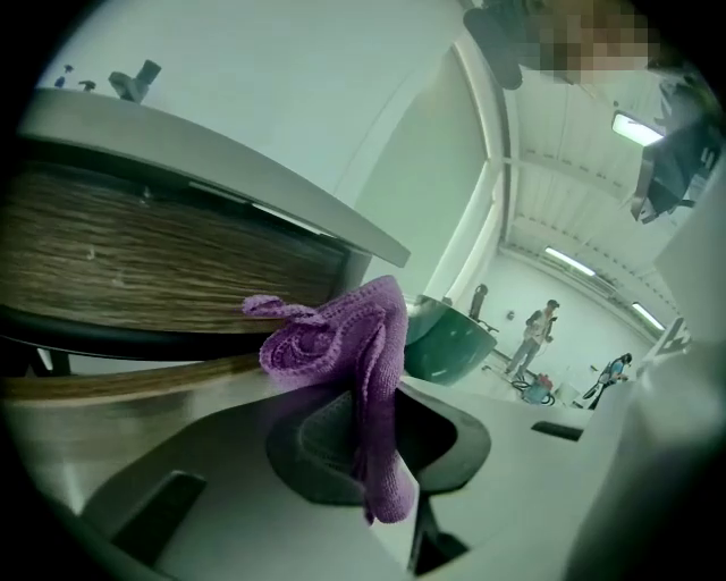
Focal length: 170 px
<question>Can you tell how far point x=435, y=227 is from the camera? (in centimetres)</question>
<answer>144.2 centimeters</answer>
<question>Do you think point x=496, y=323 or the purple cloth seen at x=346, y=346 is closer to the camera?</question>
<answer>the purple cloth seen at x=346, y=346</answer>
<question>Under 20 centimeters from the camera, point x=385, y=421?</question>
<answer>yep</answer>
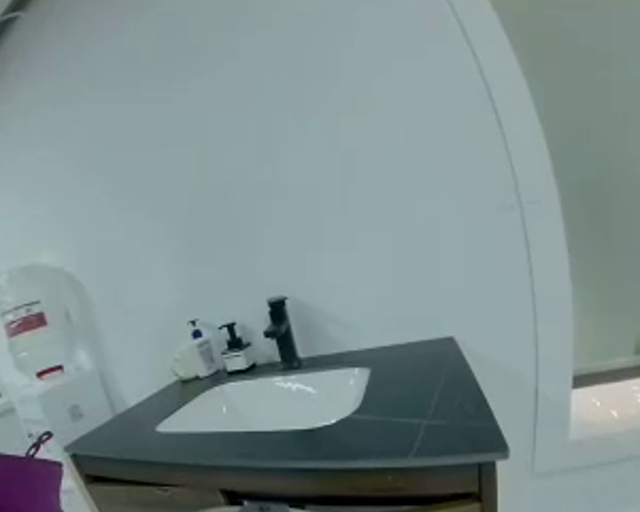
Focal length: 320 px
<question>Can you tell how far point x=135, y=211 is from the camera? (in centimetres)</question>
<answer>97.3 centimeters</answer>
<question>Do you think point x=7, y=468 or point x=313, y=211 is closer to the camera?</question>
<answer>point x=7, y=468</answer>
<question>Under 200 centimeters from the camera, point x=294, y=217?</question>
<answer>yep</answer>
